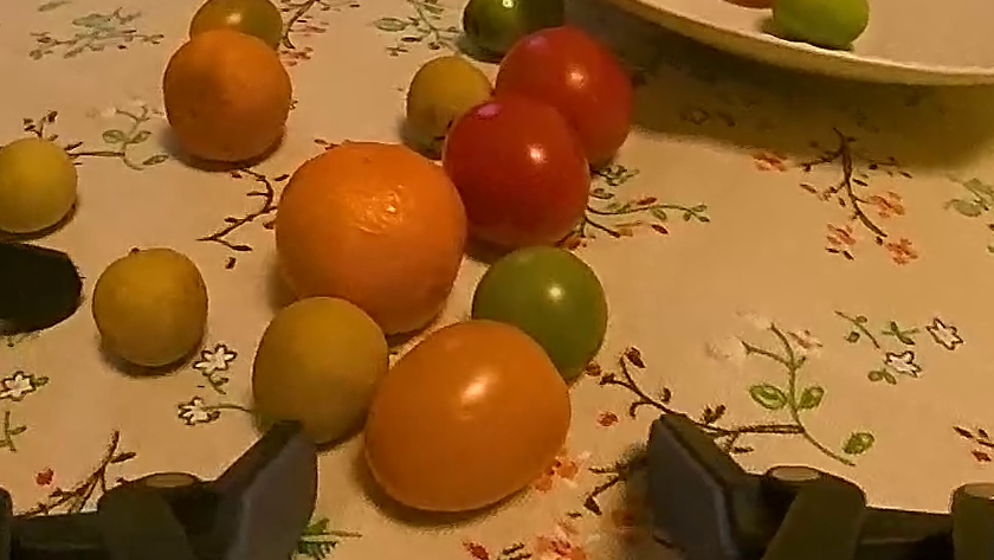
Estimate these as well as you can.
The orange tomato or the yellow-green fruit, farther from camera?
Of the orange tomato and the yellow-green fruit, the more distant from the viewpoint is the yellow-green fruit.

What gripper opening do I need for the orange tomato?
The estimated width of the orange tomato is 3.8 cm.

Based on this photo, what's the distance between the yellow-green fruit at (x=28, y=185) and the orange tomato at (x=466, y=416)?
Taking depth into account, the yellow-green fruit and the orange tomato are 13.6 cm apart.

